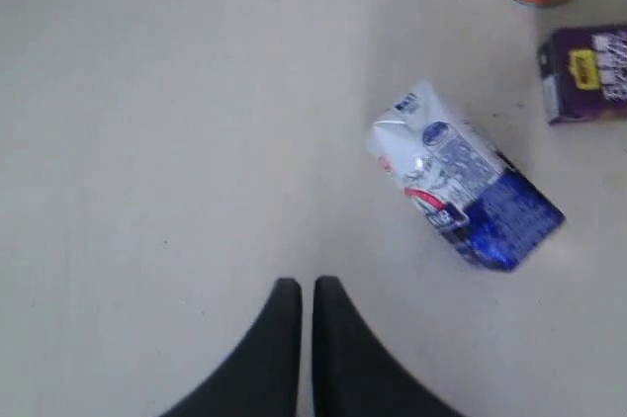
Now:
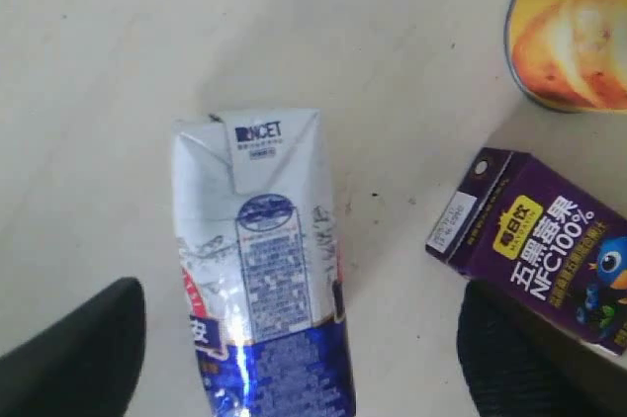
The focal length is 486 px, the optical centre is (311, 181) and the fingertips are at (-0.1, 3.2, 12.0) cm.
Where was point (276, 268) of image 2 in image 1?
[459, 156]
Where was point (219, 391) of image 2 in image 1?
[477, 240]
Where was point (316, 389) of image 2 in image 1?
[528, 209]
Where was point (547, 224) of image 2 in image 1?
[603, 57]
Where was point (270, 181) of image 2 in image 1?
[426, 118]
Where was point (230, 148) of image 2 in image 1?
[399, 115]
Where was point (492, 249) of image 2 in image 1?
[579, 90]
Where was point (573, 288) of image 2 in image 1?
out of view
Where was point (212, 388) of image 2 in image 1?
[472, 244]
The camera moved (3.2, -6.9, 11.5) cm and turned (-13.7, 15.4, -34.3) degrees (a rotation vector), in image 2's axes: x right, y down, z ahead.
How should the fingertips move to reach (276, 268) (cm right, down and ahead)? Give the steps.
In image 1: (459, 156)
Lens distortion: small
With the camera's turn undone = (459, 156) rotated by (13.7, -15.4, 34.3) degrees = (355, 96)
Shift in y = 96 - 268 = -172 px
Pixels from centre = 96 - 181 = -85 px
Depth = (focal length × move down - pixels from centre × move ahead) / shift = (486 × (-6.9) - (-85) × 11.5) / (-172) = (-3353.4 - (-977.5)) / (-172) = -2375.9 / (-172) = 13.8 cm
Right of the camera = (x - centre x) × depth / focal length = (276 - 311) × 13.8 / 486 = -1.0 cm
Down from the camera = (y - centre y) × depth / focal length = (268 - 181) × 13.8 / 486 = 2.5 cm
From the fingertips = (right, down, depth) - fingertips = (-1.0, 2.5, 13.8) - (-0.1, 3.2, 12.0) = (-0.9, -0.7, 1.8) cm
Is that point where the fingertips would close? no
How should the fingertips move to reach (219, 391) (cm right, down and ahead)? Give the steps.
In image 1: (477, 240)
Lens distortion: small
With the camera's turn undone = (477, 240) rotated by (13.7, -15.4, 34.3) degrees = (321, 171)
Shift in y = 171 - 391 = -220 px
Pixels from centre = 171 - 181 = -10 px
Depth = (focal length × move down - pixels from centre × move ahead) / shift = (486 × (-6.9) - (-10) × 11.5) / (-220) = (-3353.4 - (-115)) / (-220) = -3238.4 / (-220) = 14.7 cm
Right of the camera = (x - centre x) × depth / focal length = (219 - 311) × 14.7 / 486 = -2.8 cm
Down from the camera = (y - centre y) × depth / focal length = (391 - 181) × 14.7 / 486 = 6.4 cm
From the fingertips = (right, down, depth) - fingertips = (-2.8, 6.4, 14.7) - (-0.1, 3.2, 12.0) = (-2.7, 3.2, 2.7) cm
Is that point where the fingertips would close? no
